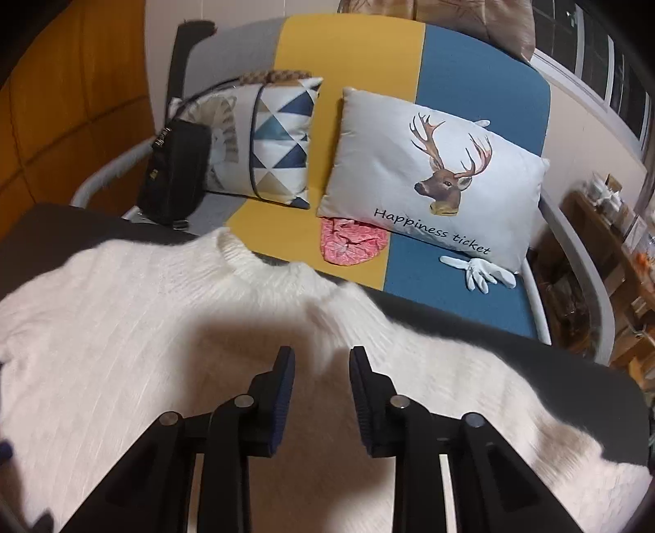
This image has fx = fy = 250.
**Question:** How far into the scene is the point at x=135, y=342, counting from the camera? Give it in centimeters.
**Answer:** Estimated at 13.3 centimeters.

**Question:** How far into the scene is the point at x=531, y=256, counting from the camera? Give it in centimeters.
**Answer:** Estimated at 49.7 centimeters.

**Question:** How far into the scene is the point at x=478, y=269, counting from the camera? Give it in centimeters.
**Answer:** Estimated at 46.4 centimeters.

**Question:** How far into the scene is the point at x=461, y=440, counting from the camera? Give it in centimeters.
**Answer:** Estimated at 6.1 centimeters.

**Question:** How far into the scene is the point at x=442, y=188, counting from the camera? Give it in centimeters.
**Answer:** Estimated at 43.8 centimeters.

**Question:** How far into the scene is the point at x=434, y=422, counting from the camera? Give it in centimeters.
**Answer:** Estimated at 6.5 centimeters.

